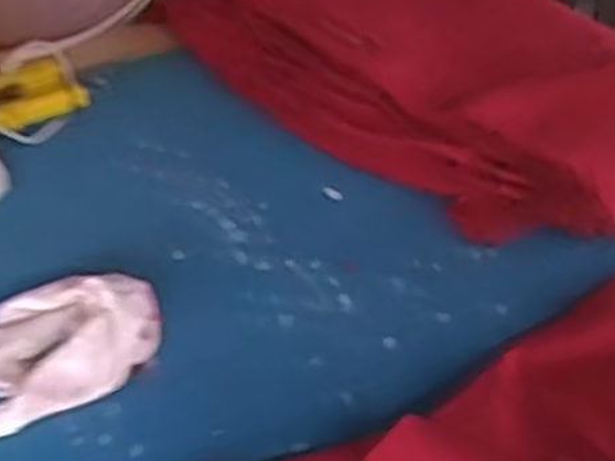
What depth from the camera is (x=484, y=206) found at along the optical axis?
0.887 metres

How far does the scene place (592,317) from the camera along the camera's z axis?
78.5 centimetres

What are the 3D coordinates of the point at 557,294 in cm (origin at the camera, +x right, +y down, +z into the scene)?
(20.8, 5.3, 82.1)

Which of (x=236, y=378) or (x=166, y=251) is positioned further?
(x=166, y=251)

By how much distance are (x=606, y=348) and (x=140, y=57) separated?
593 millimetres

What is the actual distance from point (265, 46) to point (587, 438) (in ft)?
1.699

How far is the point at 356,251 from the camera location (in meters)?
0.863

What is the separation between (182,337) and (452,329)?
20.8 centimetres

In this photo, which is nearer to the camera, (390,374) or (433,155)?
(390,374)

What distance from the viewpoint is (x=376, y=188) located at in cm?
93.6

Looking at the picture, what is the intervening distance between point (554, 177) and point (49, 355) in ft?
1.452

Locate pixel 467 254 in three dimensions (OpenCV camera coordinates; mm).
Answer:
(139, 21, 864)

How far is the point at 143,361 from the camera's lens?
2.409 ft

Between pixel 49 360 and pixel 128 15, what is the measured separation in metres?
0.546

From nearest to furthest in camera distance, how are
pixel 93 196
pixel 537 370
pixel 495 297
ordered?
1. pixel 537 370
2. pixel 495 297
3. pixel 93 196

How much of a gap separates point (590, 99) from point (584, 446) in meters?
0.377

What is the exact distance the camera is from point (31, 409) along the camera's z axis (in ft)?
2.288

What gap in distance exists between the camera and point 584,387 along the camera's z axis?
28.09 inches

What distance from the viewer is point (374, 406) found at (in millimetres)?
722

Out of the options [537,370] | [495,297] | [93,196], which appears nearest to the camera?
[537,370]

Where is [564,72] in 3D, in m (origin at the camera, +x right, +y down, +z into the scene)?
(0.253, -0.156, 0.968)

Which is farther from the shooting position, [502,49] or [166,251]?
[502,49]

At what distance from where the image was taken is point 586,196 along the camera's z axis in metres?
0.851
